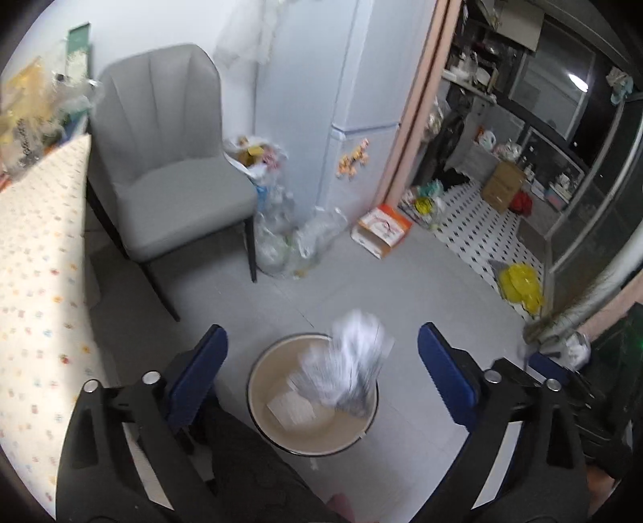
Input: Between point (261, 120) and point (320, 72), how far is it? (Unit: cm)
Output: 44.1cm
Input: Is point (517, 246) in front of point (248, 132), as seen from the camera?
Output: No
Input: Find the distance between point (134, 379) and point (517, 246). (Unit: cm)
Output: 261.1cm
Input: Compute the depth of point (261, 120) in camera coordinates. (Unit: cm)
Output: 101.8cm
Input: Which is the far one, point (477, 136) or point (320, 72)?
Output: Point (477, 136)
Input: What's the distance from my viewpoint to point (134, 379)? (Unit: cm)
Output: 64.2cm
